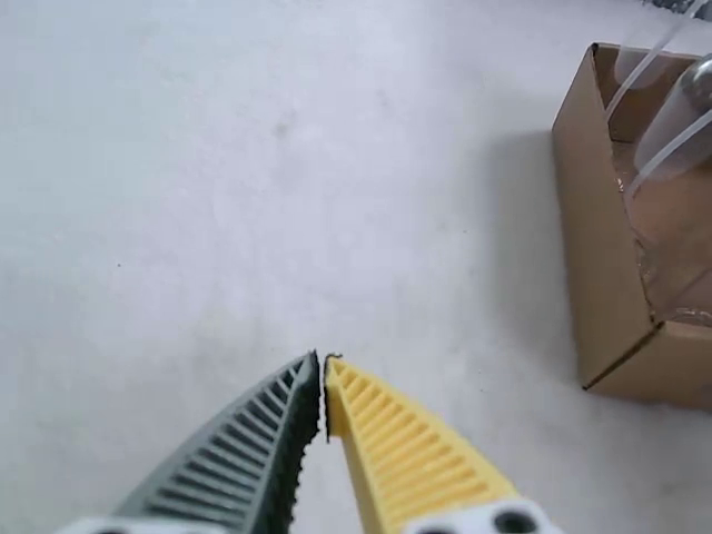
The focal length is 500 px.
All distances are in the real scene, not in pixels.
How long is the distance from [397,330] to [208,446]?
4.58 inches

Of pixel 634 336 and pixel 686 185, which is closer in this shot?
pixel 634 336

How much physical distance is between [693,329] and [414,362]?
0.092 meters

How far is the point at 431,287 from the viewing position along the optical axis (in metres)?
0.214

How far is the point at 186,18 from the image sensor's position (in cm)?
31.1

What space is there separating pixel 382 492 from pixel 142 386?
0.402 feet

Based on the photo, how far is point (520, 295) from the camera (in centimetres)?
21.7

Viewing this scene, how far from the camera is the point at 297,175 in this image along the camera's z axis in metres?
0.246

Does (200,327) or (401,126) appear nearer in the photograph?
(200,327)

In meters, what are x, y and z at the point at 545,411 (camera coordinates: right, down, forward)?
(0.070, 0.053, 0.188)

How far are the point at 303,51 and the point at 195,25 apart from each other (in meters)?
0.069

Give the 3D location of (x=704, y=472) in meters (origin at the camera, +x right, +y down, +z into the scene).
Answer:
(0.125, 0.073, 0.180)

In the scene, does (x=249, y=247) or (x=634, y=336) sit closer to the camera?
(x=634, y=336)

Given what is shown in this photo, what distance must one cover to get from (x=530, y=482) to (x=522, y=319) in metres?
0.065

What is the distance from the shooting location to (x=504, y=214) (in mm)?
243

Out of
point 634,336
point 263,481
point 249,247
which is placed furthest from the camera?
point 249,247

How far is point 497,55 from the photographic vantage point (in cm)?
31.9

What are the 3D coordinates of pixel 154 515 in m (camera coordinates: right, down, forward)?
(-0.032, 0.039, 0.079)

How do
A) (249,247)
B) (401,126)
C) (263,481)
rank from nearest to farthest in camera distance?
(263,481) < (249,247) < (401,126)

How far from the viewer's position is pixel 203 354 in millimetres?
189

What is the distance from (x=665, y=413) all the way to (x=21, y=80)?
1.128 feet

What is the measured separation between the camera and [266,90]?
11.02 inches

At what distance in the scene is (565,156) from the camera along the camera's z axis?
257 millimetres
